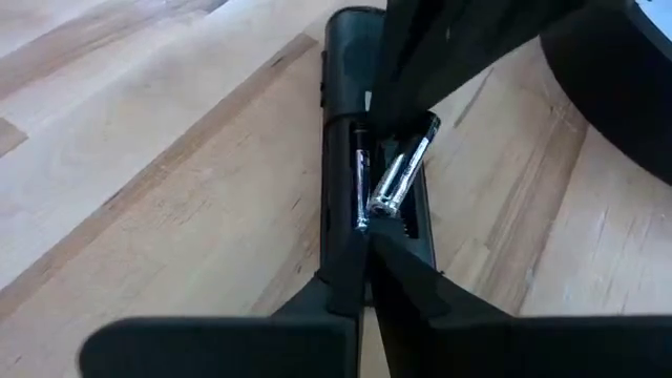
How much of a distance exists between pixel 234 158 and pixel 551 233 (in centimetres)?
14.0

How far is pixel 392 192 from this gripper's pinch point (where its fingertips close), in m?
0.024

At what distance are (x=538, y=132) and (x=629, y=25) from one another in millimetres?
59

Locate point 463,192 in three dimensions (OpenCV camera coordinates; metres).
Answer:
(0.055, 0.000, 0.149)

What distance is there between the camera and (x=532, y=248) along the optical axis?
0.462 feet

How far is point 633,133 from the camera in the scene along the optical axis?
0.163 m

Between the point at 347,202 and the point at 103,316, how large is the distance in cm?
9.1

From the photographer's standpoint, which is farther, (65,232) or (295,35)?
(295,35)

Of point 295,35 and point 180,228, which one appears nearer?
point 180,228

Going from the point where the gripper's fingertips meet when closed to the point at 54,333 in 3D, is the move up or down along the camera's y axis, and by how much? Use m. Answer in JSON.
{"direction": "down", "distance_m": 0.027}

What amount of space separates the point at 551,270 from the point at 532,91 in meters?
0.099

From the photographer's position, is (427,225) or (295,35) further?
(295,35)

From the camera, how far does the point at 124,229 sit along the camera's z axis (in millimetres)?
126

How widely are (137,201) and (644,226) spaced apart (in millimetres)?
218

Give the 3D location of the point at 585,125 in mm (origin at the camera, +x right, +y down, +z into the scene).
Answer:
(129, -35, 176)

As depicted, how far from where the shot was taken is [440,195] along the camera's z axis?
0.147 meters

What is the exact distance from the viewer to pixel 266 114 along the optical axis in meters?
0.156

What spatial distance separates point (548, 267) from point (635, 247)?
4.5 cm

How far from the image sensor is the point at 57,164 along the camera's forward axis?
135 millimetres

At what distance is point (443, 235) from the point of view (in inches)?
5.47

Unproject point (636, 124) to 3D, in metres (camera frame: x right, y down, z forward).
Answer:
(0.142, -0.033, 0.160)

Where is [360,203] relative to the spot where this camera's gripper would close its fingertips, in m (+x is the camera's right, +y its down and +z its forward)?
(-0.002, -0.015, 0.013)

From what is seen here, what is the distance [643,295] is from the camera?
13.6cm

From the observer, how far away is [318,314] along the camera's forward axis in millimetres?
59

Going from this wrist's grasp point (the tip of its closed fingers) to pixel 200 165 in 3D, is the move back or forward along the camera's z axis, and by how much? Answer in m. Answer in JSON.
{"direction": "forward", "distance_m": 0.032}
